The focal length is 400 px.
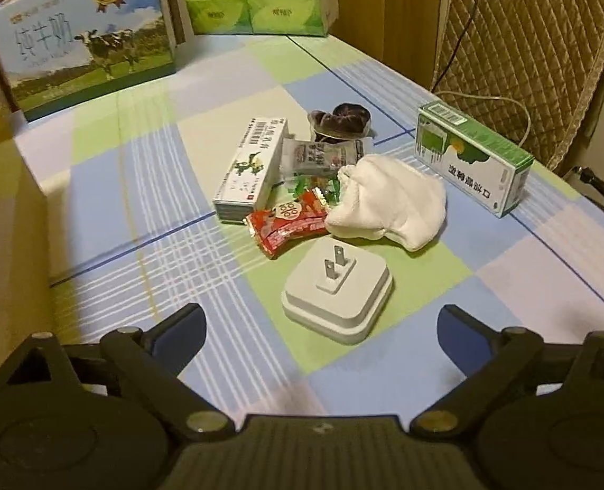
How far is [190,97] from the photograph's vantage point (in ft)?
1.612

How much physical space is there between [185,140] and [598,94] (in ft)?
2.561

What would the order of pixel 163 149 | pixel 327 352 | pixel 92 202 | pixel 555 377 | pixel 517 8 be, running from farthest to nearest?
1. pixel 517 8
2. pixel 163 149
3. pixel 92 202
4. pixel 327 352
5. pixel 555 377

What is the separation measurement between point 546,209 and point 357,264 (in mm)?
201

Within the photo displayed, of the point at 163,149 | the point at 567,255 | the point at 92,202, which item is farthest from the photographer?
the point at 163,149

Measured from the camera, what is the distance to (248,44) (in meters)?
0.598

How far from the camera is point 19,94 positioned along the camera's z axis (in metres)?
0.472

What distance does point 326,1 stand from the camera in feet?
1.834

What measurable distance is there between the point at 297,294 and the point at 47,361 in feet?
0.620

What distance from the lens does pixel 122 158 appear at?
1.374 ft

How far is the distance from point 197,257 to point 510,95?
30.16 inches

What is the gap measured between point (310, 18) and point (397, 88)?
22.0 cm

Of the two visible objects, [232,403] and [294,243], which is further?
[294,243]

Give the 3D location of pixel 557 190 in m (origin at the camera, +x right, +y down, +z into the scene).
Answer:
(0.254, -0.049, 0.330)

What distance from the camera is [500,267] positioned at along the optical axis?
0.931ft

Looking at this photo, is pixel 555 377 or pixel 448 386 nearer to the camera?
pixel 555 377

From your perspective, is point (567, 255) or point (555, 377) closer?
point (555, 377)

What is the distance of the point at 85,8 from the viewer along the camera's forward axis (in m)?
0.423

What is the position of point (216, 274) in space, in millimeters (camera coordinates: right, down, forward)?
(-67, 24, 307)

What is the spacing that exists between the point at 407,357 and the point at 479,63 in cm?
80.0

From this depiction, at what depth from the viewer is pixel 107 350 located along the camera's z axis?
0.278ft

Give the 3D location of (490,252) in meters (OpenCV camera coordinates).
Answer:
(0.152, 0.008, 0.295)

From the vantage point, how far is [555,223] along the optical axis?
30.4 centimetres
